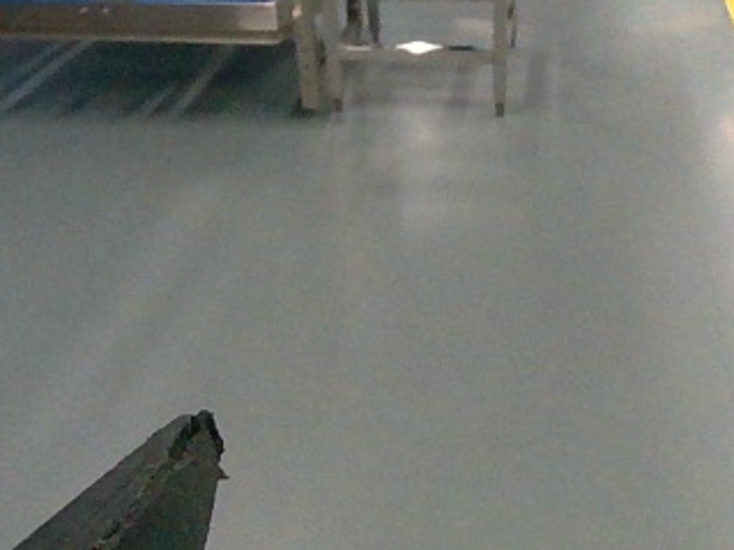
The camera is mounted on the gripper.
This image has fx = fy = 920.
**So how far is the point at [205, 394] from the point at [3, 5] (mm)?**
Approximately 1389 millimeters

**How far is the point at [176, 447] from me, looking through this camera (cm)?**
Approximately 9 centimeters

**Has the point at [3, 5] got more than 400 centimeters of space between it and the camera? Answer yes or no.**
No

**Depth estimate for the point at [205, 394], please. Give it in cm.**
Approximately 167 centimeters

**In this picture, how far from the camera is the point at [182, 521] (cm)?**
Approximately 9 centimeters

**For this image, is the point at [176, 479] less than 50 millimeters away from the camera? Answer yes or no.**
No

